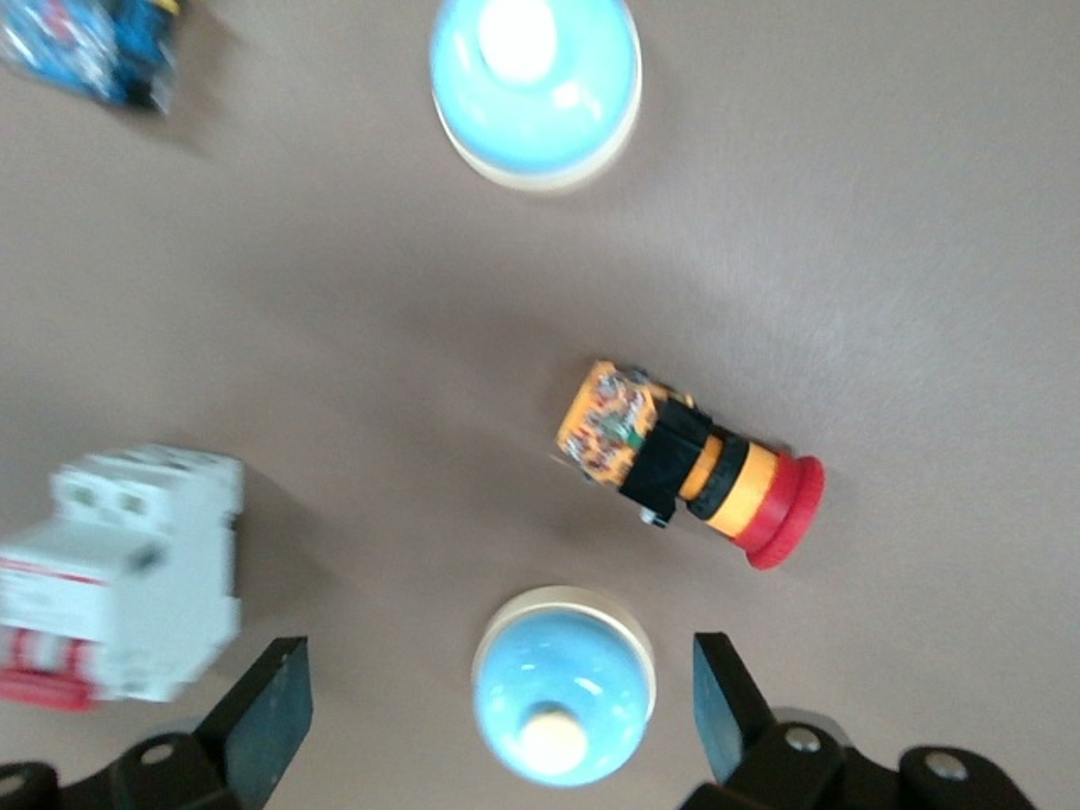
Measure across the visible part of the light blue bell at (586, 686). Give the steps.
Physical size ≈ 6.1 cm
Edges: (471, 686), (655, 686)
Apparent size = 655 - 471 = 184 px
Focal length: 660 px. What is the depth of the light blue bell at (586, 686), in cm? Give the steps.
Distance = focal length * physical size / apparent size = 660 * 6.1 / 184 = 21.9 cm
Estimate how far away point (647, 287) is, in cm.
21.2
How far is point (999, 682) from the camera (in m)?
0.219
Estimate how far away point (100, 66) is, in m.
0.196
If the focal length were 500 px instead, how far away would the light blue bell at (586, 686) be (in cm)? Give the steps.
Distance = focal length * physical size / apparent size = 500 * 6.1 / 184 = 16.6 cm
